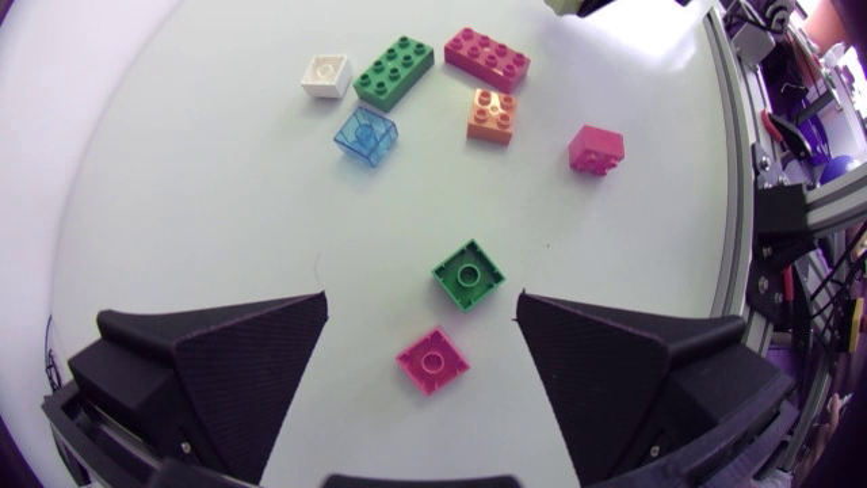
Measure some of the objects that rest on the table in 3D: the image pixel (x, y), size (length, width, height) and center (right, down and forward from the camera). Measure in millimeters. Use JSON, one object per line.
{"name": "pink toy brick", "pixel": [594, 149], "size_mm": [32, 24, 31], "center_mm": [113, -61, 189]}
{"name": "green toy brick", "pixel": [469, 275], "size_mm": [31, 31, 23], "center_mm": [21, 20, 186]}
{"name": "orange toy brick", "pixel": [491, 118], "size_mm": [33, 30, 23], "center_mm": [41, -87, 201]}
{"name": "translucent blue toy brick", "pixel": [367, 134], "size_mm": [33, 33, 23], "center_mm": [-45, -71, 202]}
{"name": "white toy brick", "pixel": [325, 76], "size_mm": [36, 35, 23], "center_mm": [-84, -132, 213]}

